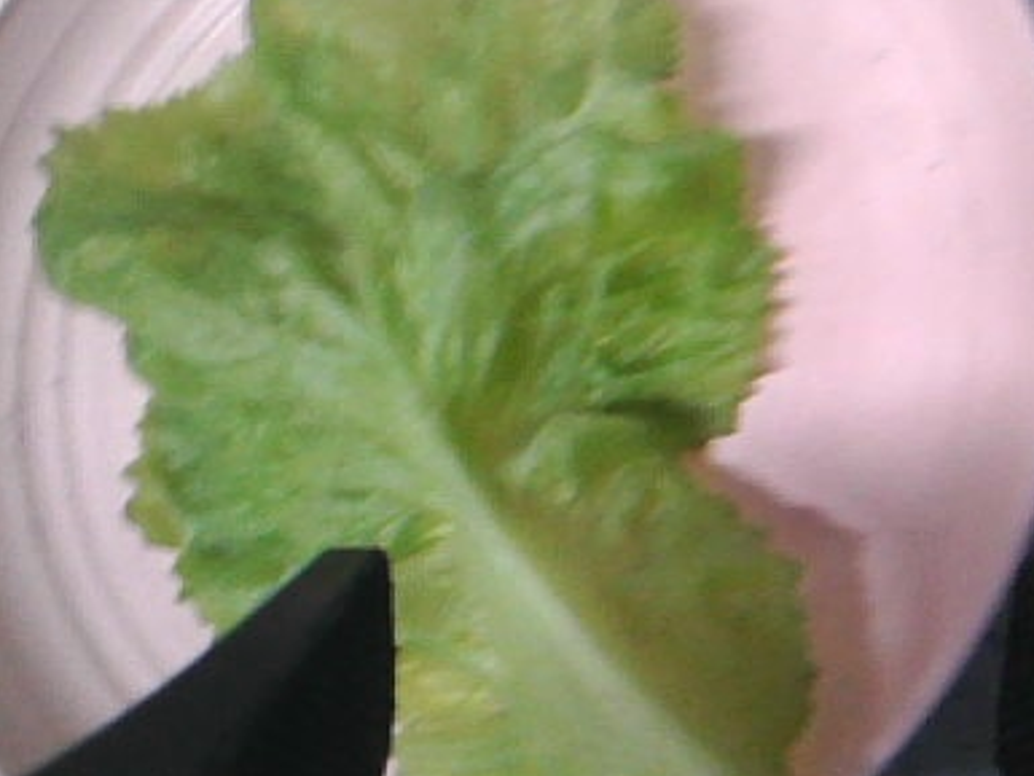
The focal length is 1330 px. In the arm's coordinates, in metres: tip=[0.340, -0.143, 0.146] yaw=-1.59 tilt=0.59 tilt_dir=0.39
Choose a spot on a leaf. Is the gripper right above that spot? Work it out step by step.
Leaf: at (431, 267)
Going straight down, the gripper lands at: (830, 611)
Offset right in the image ≈ -0.061 m
Offset up in the image ≈ 0.052 m
Image right, in the arm's axes = (cos(yaw), sin(yaw)) = (cos(-1.59), sin(-1.59)) = (-0.019, -1.000)
Image up, in the arm's axes = (-sin(yaw), cos(yaw)) = (1.000, -0.019)
Move = offset right × image right + offset up × image up = -0.061 × (-0.019, -1.000) + 0.052 × (1.000, -0.019) = (0.053, 0.060) m
Goal = tip + move = (0.340, -0.143) + (0.053, 0.060) = (0.393, -0.083) m
Length of the move = √(0.053² + 0.060²) = 0.080 m
Lined up (within 0.02 m)? 0.080 ≥ 0.02, so no
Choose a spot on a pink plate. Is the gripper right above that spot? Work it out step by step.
Pink plate: at (874, 44)
Going straight down, the gripper lands at: (830, 611)
Offset right in the image ≈ 0.006 m
Offset up in the image ≈ 0.088 m
Image right, in the arm's axes = (cos(yaw), sin(yaw)) = (cos(-1.59), sin(-1.59)) = (-0.019, -1.000)
Image up, in the arm's axes = (-sin(yaw), cos(yaw)) = (1.000, -0.019)
Move = offset right × image right + offset up × image up = 0.006 × (-0.019, -1.000) + 0.088 × (1.000, -0.019) = (0.088, -0.008) m
Goal = tip + move = (0.340, -0.143) + (0.088, -0.008) = (0.428, -0.151) m
Length of the move = √(0.088² + (-0.008)²) = 0.088 m
Lined up (within 0.02 m)? 0.088 ≥ 0.02, so no
